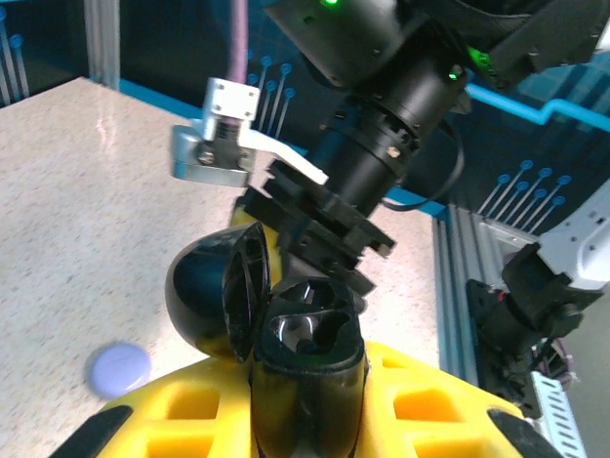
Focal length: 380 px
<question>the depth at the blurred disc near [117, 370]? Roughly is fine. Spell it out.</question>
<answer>Three hundred twenty-two millimetres</answer>
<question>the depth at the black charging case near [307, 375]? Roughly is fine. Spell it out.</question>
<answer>Fifty-nine millimetres</answer>
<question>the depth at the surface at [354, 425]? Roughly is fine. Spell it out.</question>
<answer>Sixty-six millimetres</answer>
